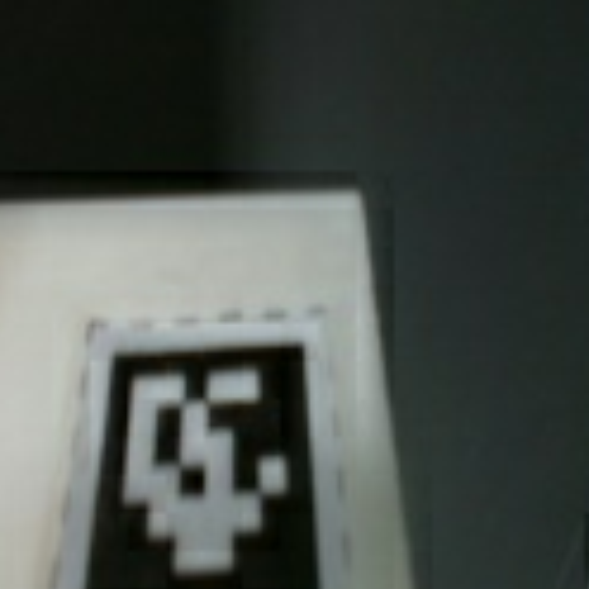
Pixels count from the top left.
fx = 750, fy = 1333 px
Q: does the spot at (406, 372) sit further than 100 mm away from the lens
A: Yes.
Q: Can you see whether the spot at (467, 320) or the spot at (216, 83) is farther from the camera?
A: spot at (467, 320)
Q: Distance of the spot at (249, 159) from the lens? Give it in millimetres. A rough figure will do. Number only.
A: 130
Q: Compute the norm of the vector from the spot at (467, 320) to the spot at (382, 149). Give it in millimetres. A rough figure will do. Number only.
A: 32
Q: For this image, determine the depth of the spot at (539, 54). Give it in millimetres. A rough figure will do. Number only.
A: 139
Q: Tell me how far it is between the spot at (406, 372) and the spot at (216, 83). Give it in millimetres. A rough figure will do. Number only.
A: 55
